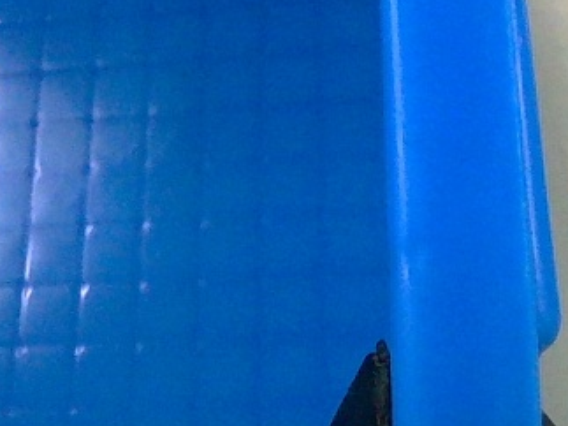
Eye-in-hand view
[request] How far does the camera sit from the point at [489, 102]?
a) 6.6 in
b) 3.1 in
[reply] b
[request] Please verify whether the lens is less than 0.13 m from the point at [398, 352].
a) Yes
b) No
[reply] a
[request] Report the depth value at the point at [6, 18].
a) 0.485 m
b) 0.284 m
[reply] b
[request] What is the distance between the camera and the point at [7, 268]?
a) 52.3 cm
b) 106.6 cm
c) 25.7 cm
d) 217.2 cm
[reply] c
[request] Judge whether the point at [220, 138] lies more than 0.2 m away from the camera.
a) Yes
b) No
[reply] a
